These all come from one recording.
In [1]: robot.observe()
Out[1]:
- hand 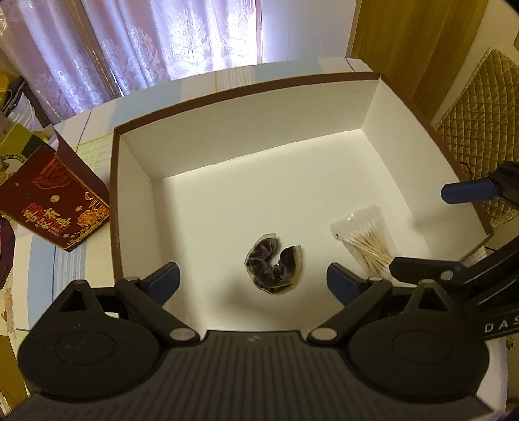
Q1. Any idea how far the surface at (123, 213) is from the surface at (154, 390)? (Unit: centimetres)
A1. 19.6

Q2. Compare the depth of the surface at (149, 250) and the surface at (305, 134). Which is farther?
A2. surface at (305, 134)

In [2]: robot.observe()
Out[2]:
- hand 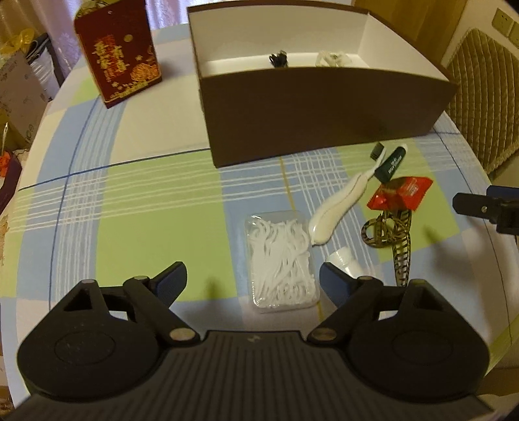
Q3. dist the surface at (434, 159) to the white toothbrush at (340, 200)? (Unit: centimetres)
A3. 20.5

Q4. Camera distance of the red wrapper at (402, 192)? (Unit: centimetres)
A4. 21.0

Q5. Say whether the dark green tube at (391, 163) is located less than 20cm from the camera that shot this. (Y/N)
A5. N

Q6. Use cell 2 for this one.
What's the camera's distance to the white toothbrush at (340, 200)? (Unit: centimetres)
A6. 23.8

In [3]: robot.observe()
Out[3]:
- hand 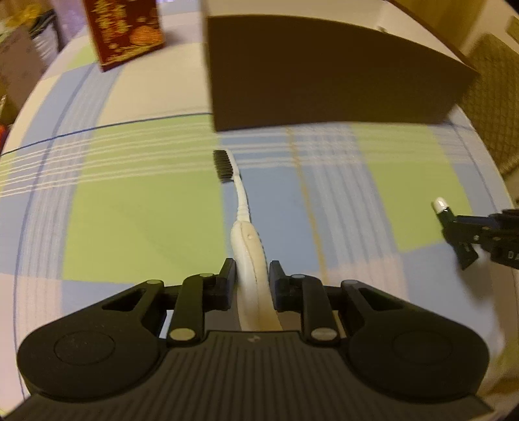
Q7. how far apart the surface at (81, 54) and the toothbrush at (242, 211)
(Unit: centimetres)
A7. 45.8

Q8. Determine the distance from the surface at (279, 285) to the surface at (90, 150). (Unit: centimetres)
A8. 23.6

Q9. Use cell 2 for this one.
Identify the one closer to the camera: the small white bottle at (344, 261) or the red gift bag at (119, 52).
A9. small white bottle

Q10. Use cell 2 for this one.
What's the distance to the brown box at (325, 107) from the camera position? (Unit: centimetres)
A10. 22.1

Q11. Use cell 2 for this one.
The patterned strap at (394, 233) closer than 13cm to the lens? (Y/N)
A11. N

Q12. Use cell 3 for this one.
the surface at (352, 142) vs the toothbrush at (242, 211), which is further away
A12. surface at (352, 142)

